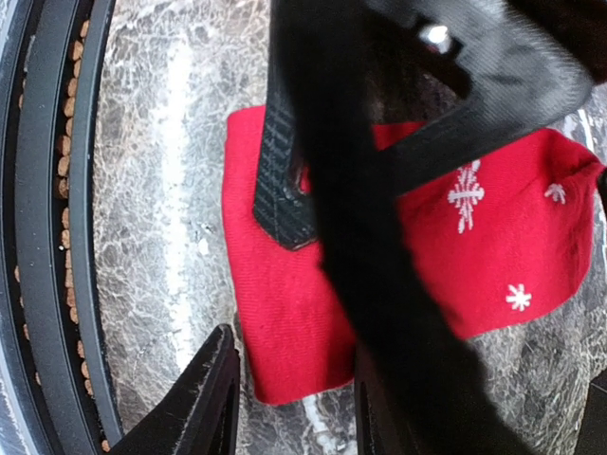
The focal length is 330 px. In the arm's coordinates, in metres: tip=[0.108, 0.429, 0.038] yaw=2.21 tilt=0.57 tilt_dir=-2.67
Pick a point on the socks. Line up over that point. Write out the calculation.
Socks: at (285, 312)
Spot straight below the gripper: (293, 326)
Gap right in the image: about -0.002 m
Gap up in the image: about 0.004 m
Image right, in the arm's axes = (cos(yaw), sin(yaw)) = (cos(2.21), sin(2.21)) = (-0.597, 0.803)
Image up, in the arm's axes = (-sin(yaw), cos(yaw)) = (-0.803, -0.597)
Move = gap right * image right + gap up * image up = -0.002 * (-0.597, 0.803) + 0.004 * (-0.803, -0.597) = (-0.002, -0.004) m
Goal = tip + move = (0.108, 0.429) + (-0.002, -0.004) = (0.106, 0.425) m
Distance to move = sqrt((-0.002)^2 + (-0.004)^2) = 0.004 m
Lined up already (within 0.02 m)? 0.004 < 0.02, so yes
